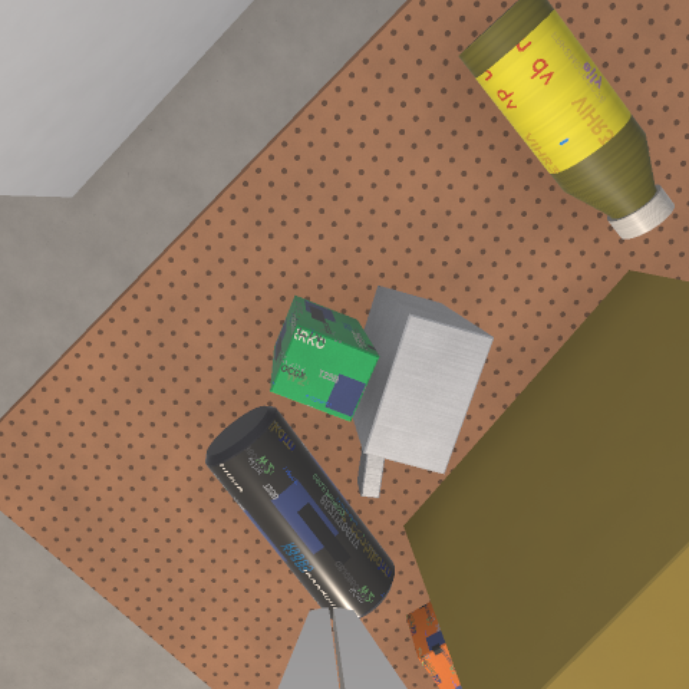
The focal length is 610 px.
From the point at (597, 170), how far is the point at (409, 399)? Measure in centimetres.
15.7
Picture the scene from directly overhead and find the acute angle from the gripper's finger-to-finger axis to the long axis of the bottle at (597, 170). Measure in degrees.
48
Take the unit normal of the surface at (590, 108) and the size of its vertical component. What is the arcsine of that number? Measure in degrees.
87
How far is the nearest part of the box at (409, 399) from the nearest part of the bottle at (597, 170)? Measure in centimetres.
8.9
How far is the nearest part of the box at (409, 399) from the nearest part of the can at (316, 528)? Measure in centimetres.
3.6
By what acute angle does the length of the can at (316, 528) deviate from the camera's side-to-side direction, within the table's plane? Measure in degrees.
56
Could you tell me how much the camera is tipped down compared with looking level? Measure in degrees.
76
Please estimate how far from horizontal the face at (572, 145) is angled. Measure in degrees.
38
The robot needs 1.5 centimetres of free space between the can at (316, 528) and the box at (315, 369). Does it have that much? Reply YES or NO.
YES
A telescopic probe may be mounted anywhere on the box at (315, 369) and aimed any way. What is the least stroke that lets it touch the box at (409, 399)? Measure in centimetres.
0.6
